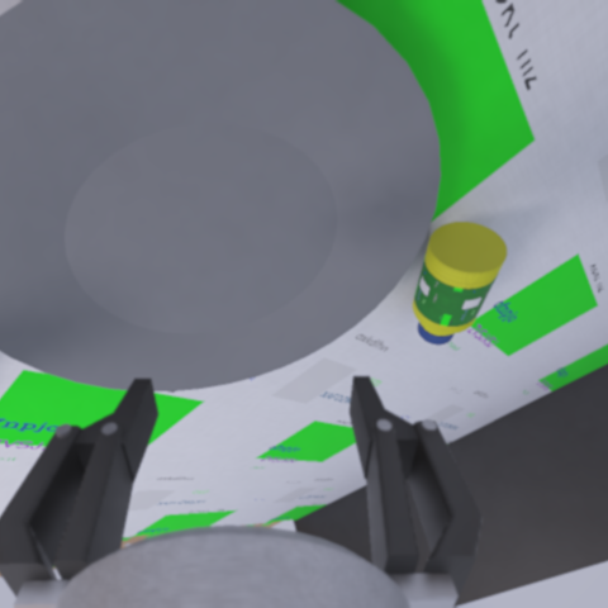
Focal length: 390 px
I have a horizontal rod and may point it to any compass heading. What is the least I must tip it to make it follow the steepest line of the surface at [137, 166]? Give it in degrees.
0
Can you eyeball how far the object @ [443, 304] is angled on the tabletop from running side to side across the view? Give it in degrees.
87
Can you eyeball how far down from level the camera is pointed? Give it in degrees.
36
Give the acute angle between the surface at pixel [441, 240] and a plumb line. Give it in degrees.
0
